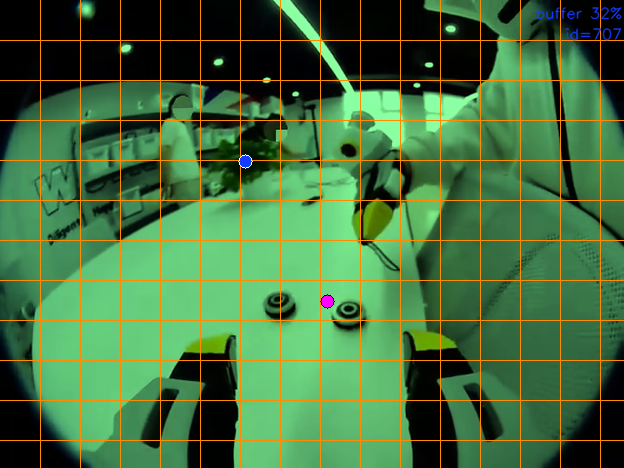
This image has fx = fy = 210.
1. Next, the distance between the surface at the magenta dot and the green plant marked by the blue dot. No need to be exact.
approx. 712 mm
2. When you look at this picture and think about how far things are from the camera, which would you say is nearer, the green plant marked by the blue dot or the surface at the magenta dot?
the surface at the magenta dot
